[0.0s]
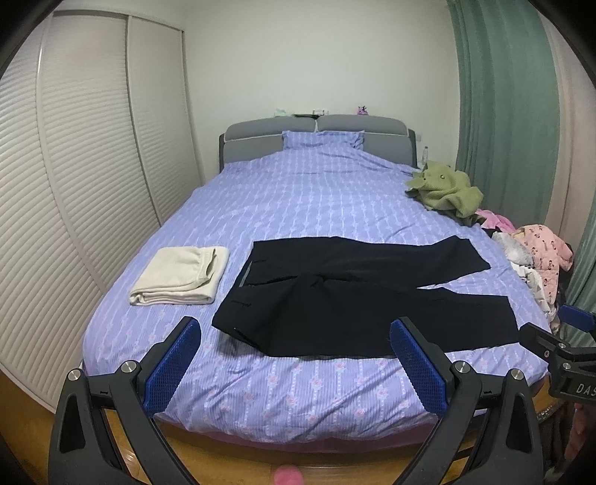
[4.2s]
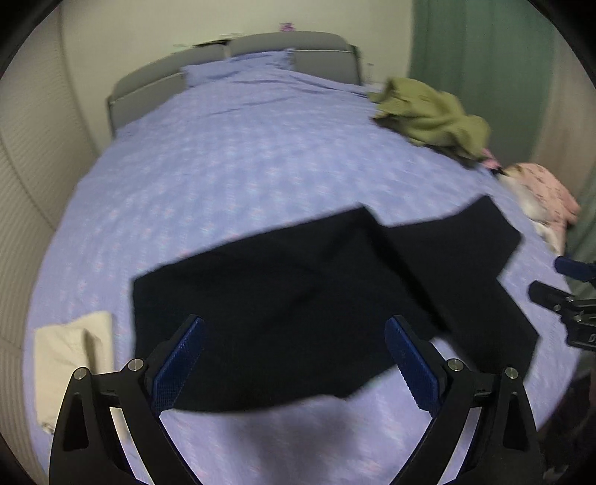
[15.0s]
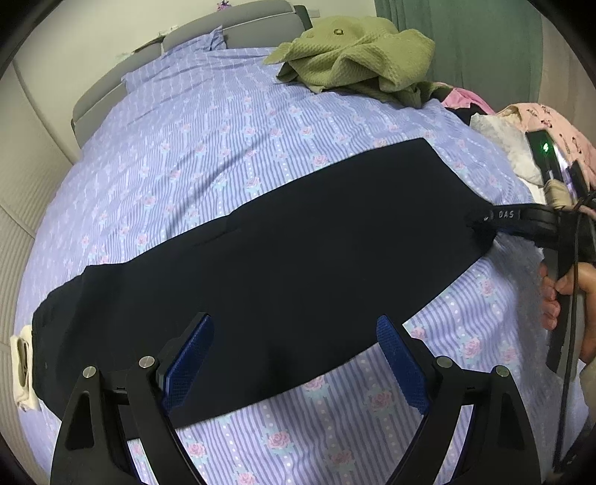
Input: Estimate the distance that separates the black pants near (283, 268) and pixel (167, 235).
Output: Roughly 7.4 in.
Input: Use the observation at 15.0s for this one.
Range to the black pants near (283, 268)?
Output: Roughly 9.0 in.
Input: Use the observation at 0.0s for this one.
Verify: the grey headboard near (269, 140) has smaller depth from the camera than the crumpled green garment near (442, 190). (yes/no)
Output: No.
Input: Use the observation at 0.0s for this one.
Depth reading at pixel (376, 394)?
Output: Roughly 15.7 in.
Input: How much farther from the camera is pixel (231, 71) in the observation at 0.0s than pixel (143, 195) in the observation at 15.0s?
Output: 52.9 in.
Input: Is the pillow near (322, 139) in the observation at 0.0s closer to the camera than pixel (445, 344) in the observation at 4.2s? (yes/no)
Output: No.
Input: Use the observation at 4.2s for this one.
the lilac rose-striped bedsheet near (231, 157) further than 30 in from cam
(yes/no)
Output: No.
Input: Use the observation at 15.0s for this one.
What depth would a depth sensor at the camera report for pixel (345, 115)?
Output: Roughly 14.0 in.
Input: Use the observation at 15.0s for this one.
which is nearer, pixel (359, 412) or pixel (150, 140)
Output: Pixel (359, 412).
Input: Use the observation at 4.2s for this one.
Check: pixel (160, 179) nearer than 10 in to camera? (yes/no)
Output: No.
